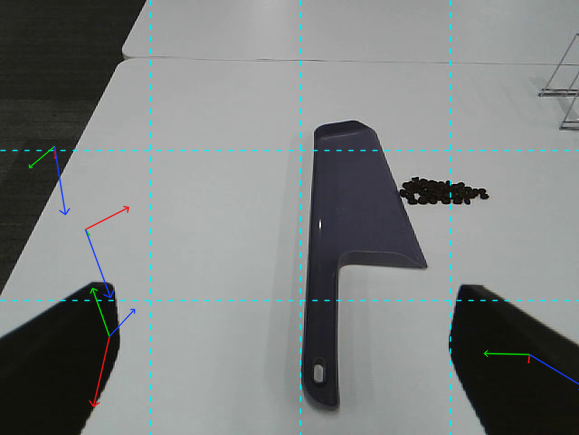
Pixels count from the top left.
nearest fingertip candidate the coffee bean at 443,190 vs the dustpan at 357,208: The dustpan.
